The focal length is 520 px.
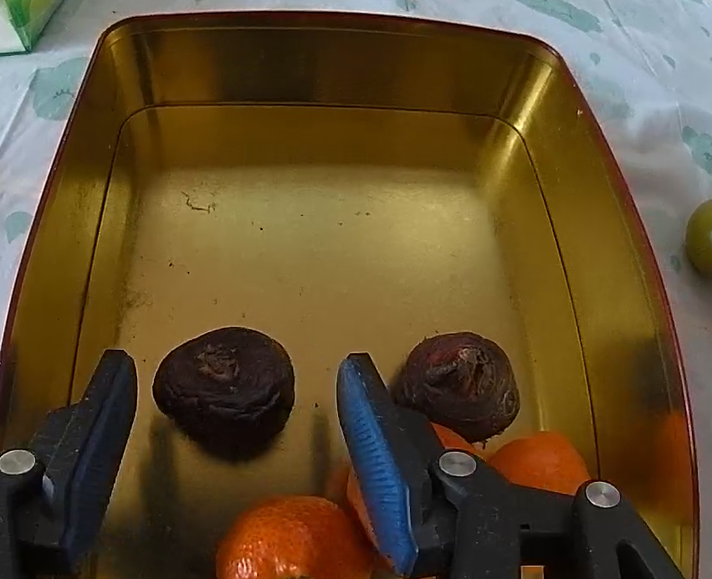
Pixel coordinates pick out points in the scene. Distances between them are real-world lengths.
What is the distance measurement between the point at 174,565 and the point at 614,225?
169mm

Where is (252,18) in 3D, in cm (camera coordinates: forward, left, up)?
(15.9, 3.3, 9.4)

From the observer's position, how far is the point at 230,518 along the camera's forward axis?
13.6 centimetres

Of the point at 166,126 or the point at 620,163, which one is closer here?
the point at 166,126

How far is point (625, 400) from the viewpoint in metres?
0.15

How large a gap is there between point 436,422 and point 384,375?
0.03 m

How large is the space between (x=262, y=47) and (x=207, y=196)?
5.9 centimetres

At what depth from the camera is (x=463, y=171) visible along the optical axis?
0.20 meters

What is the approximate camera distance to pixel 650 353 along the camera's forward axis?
0.14m

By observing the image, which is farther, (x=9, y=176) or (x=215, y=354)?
(x=9, y=176)

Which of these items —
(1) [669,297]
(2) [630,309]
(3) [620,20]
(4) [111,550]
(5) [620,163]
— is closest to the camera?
(4) [111,550]

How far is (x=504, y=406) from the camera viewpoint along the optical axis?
145 millimetres

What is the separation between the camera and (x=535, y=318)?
182 millimetres

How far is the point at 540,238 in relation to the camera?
0.20 metres

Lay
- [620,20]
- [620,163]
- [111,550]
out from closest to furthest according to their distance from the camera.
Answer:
[111,550], [620,163], [620,20]

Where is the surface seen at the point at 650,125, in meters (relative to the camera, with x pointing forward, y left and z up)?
(0.244, -0.170, 0.082)

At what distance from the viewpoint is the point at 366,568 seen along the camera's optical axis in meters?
0.12

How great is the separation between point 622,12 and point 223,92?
0.30 metres

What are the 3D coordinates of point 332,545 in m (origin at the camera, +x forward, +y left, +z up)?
(0.110, 0.003, -0.060)

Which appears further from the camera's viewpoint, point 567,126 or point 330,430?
point 567,126

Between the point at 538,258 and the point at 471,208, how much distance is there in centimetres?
3.3

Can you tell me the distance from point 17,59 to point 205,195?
0.14 meters

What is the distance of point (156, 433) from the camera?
142mm
